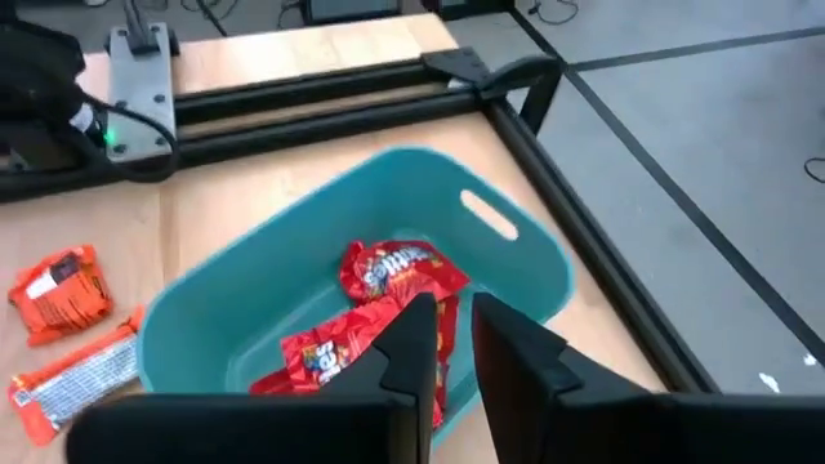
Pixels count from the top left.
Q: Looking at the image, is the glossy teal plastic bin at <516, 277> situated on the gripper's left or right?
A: right
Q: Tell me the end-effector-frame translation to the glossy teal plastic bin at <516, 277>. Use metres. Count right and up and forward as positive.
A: 0.06, -0.07, 0.15
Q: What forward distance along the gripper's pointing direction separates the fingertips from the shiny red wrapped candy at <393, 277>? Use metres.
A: 0.16
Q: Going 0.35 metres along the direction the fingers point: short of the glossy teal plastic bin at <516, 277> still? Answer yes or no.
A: no
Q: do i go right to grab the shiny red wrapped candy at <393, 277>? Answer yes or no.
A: no
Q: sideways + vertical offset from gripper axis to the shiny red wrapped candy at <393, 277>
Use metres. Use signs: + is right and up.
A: -0.02, -0.07
